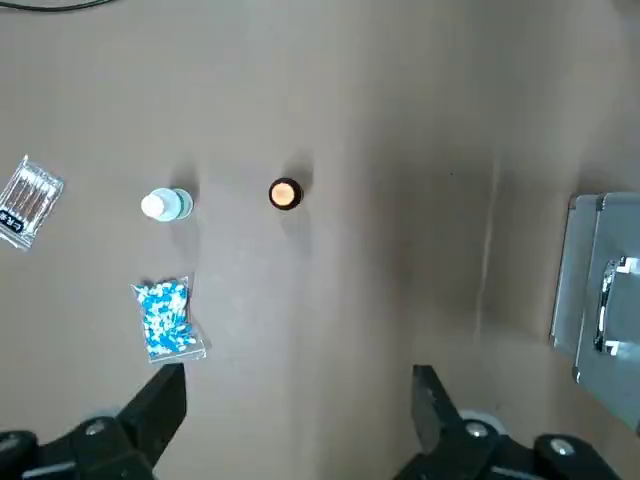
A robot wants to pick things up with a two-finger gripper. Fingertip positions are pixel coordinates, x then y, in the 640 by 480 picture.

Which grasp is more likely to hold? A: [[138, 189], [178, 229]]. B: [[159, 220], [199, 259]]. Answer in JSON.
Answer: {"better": "A", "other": "finger_hits_object"}

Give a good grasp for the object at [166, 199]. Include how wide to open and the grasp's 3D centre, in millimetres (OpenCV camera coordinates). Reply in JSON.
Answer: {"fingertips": [[151, 178], [171, 230]], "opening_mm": 74, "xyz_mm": [-217, -55, 524]}

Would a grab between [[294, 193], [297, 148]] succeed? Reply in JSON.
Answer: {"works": false, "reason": "finger_hits_object"}

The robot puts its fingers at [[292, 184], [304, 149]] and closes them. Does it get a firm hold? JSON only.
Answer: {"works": false, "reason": "finger_hits_object"}

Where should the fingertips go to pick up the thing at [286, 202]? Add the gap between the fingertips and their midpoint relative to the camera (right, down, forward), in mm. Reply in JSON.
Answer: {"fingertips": [[286, 216], [287, 172]], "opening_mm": 60, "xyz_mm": [-47, -70, 530]}

